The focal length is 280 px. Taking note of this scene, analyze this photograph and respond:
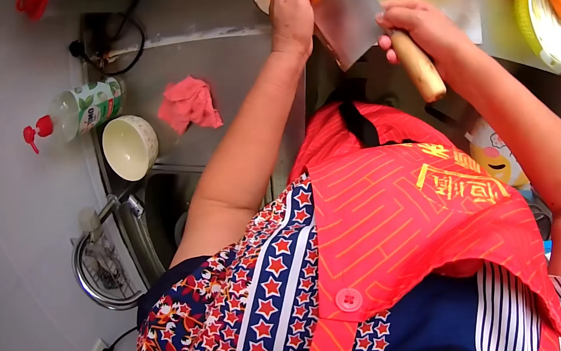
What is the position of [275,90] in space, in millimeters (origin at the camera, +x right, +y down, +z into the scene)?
(-7, -97, 315)

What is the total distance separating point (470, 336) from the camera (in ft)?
0.412

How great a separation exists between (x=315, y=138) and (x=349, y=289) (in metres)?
0.396

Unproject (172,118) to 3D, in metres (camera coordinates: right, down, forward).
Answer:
(-0.228, -0.116, 0.550)

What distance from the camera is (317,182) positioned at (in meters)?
0.229

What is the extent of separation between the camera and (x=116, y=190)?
0.637 meters

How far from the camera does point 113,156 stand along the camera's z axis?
0.576 metres

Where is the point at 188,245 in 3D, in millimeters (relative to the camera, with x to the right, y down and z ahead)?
(-94, 70, 269)

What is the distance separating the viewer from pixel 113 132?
0.561 m

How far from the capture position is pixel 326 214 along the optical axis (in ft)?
0.667

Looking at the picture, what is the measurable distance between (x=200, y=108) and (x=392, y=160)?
0.398 m

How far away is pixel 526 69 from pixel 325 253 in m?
0.526

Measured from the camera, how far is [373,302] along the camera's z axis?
15.5cm

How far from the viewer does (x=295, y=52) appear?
0.989 ft

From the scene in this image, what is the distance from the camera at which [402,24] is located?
238 mm

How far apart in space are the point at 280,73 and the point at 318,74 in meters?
0.961
